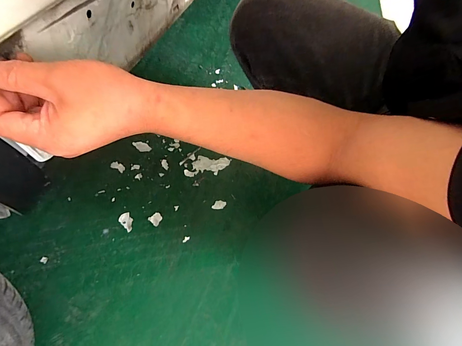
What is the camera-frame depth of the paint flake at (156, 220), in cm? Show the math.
Edge pixels: (151, 223), (160, 213)
Physical size across the view: about 3.4 cm
Size in the image = sqrt((160 - 151)^2 + (223 - 213)^2) = 13 px
Focal length: about 250 px
Distance from the camera = focal length * physical size / size in the image = 250 * 3.4 / 13 = 65.4 cm
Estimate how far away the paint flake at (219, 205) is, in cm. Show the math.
Edge pixels: (212, 205), (226, 205)
Physical size across the view: about 3.7 cm
Size in the image = 226 - 212 = 14 px
Distance from the camera = focal length * physical size / size in the image = 250 * 3.7 / 14 = 66.1 cm
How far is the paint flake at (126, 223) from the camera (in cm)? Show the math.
Edge pixels: (120, 215), (132, 229)
Physical size across the view: about 4.6 cm
Size in the image = sqrt((132 - 120)^2 + (229 - 215)^2) = 18 px
Distance from the camera = focal length * physical size / size in the image = 250 * 4.6 / 18 = 63.9 cm
